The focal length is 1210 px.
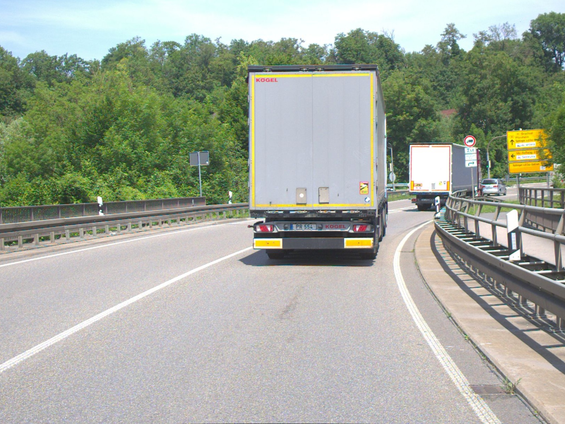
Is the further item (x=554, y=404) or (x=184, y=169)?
(x=184, y=169)

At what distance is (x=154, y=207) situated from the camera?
148 ft

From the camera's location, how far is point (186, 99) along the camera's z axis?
61035 millimetres

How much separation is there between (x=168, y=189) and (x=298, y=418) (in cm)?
4703

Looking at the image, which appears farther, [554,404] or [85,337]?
[85,337]

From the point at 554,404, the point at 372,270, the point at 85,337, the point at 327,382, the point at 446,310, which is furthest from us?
the point at 372,270

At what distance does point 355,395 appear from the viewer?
9.28 m

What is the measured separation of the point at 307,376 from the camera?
999 cm

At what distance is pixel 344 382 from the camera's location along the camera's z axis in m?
9.79

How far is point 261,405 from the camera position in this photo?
868 centimetres

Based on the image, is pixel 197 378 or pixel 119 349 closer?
pixel 197 378

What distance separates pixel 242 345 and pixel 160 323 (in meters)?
2.10

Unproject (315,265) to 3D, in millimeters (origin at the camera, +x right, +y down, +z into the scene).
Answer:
(647, 1056, 23878)

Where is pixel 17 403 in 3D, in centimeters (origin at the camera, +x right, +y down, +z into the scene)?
(-192, 138, 877)

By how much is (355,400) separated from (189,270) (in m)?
13.3

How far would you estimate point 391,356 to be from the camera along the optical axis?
11.3m

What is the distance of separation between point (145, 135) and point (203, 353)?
44890 millimetres

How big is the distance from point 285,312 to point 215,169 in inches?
1765

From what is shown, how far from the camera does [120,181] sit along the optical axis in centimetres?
5104

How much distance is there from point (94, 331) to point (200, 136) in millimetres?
47391

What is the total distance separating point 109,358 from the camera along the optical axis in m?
11.1

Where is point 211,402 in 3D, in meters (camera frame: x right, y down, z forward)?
(-0.52, 1.37, 8.77)

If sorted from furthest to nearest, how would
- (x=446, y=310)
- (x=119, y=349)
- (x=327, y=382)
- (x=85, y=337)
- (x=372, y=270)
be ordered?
1. (x=372, y=270)
2. (x=446, y=310)
3. (x=85, y=337)
4. (x=119, y=349)
5. (x=327, y=382)
